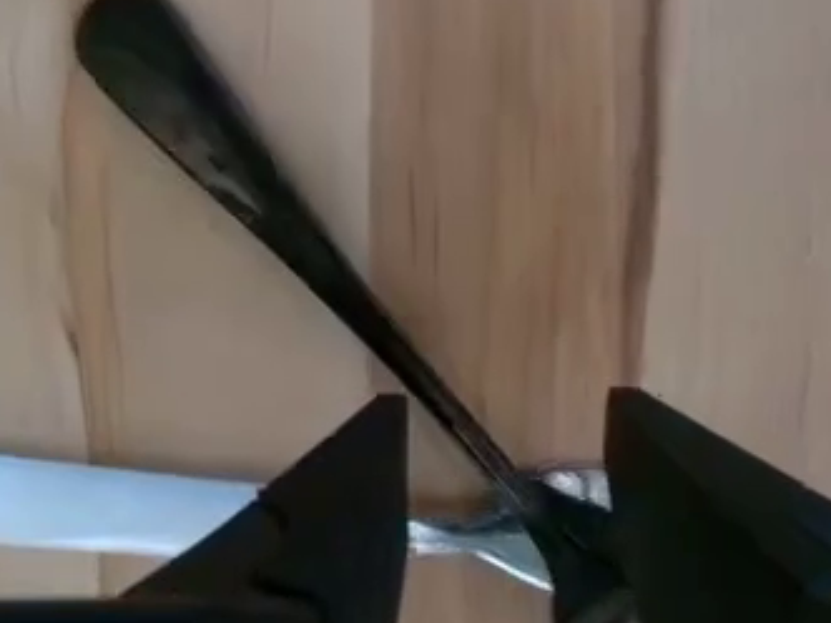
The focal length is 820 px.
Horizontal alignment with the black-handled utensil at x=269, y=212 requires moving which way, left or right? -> Left!
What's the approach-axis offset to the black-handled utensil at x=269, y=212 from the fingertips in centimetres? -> Around 2.6 cm to go.
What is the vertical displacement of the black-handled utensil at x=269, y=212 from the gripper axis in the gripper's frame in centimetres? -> Just 2.2 cm up.
